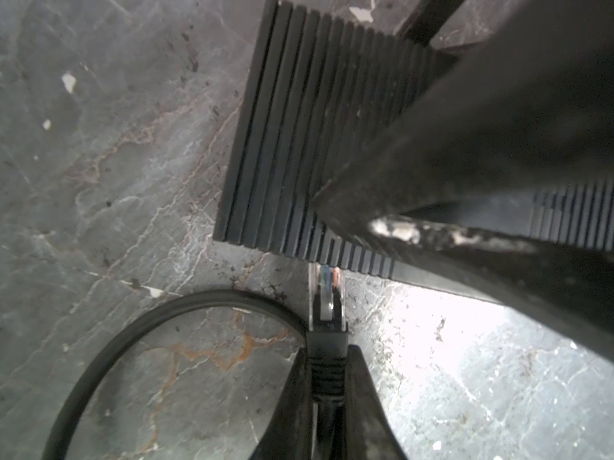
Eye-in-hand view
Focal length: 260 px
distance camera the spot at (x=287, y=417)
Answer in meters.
0.069

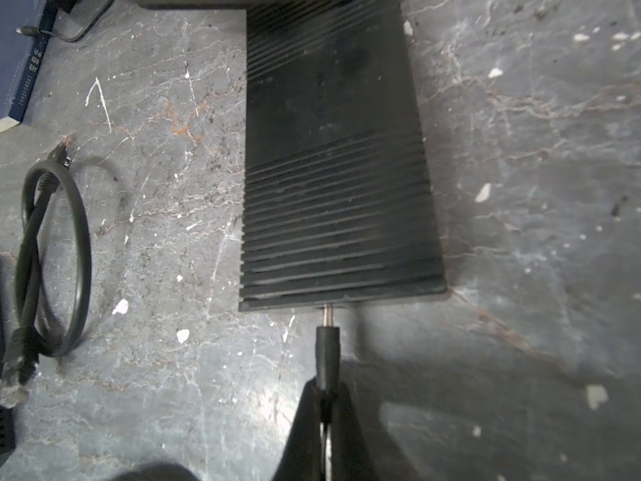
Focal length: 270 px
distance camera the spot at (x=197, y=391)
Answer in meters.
0.124

